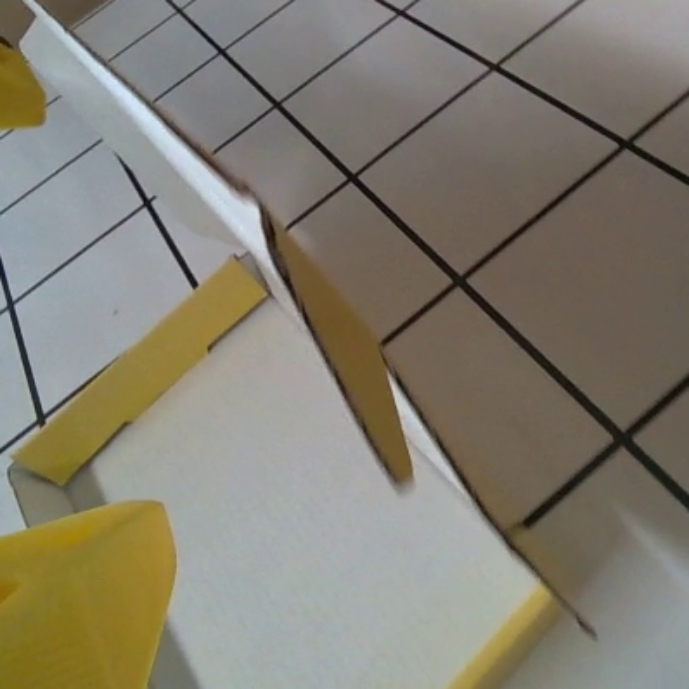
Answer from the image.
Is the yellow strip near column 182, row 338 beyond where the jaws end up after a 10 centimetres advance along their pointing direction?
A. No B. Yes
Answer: B.
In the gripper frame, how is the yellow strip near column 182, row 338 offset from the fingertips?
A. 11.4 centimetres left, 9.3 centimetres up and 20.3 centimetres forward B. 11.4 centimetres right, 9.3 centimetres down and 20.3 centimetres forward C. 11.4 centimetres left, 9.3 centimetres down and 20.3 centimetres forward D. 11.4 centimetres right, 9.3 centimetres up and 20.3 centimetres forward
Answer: C.
